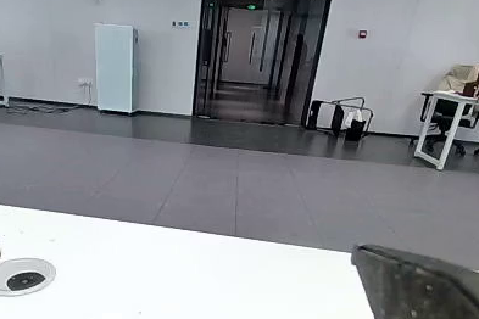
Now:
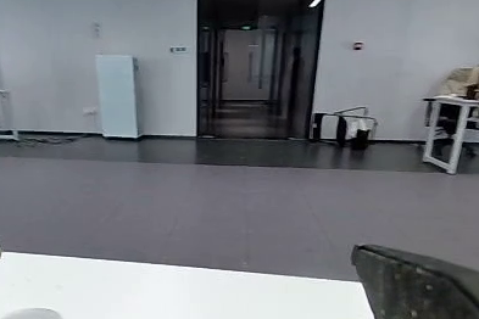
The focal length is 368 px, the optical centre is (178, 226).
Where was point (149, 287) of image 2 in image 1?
[143, 246]
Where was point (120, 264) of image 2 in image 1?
[114, 224]
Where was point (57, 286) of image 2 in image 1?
[51, 240]
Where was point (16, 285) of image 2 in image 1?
[8, 236]
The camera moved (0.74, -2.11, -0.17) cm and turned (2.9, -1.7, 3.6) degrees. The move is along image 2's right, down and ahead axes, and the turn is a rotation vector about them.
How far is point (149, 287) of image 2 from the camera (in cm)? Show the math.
Match in image 1: (143, 246)
Lens distortion: small
Without the rotation = (143, 246) rotated by (-2.9, 1.7, -3.6) degrees = (156, 266)
Disparity in y = 266 − 287 = -21 px
Pixels from centre = 266 − 226 = 40 px
Depth = (focal length × move down − pixels from centre × move ahead) / disparity = (368 × (-2.11) − 40 × (-0.17)) / (-21) = (-776.48 − (-6.8)) / (-21) = -769.68 / (-21) = 36.7 cm
